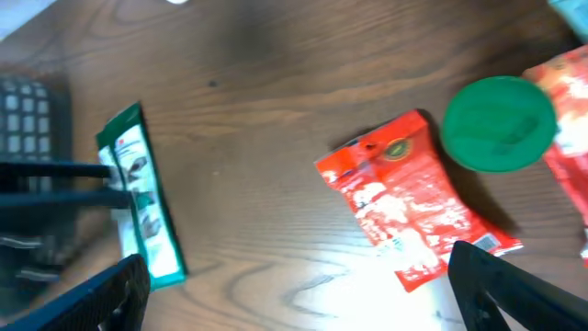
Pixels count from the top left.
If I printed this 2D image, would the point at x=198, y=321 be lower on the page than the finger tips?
yes
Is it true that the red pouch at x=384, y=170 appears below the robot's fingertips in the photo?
no
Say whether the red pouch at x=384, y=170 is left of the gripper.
no
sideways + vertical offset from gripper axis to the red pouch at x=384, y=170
right: 86mm and down: 50mm
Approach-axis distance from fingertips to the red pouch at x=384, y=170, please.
approximately 181mm
